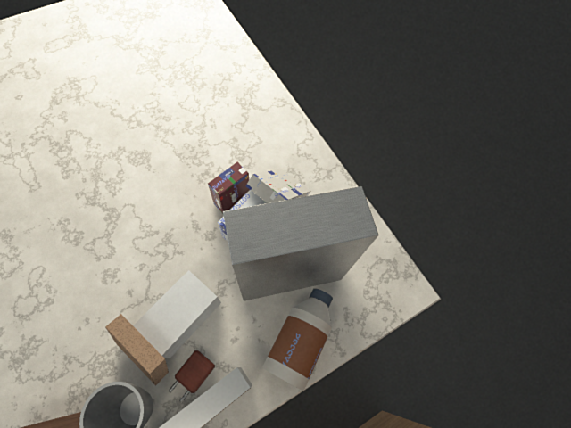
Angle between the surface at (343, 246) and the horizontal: 90°
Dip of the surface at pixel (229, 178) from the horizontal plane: 1°
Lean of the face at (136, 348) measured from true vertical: 76°
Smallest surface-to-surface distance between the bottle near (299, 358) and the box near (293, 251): 9 mm
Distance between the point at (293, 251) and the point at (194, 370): 239 mm
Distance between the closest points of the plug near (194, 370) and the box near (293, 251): 87 mm
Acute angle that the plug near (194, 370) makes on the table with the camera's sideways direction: 53°
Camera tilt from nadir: 23°
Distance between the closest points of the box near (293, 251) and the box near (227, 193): 82 mm
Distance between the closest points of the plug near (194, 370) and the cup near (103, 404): 21 mm
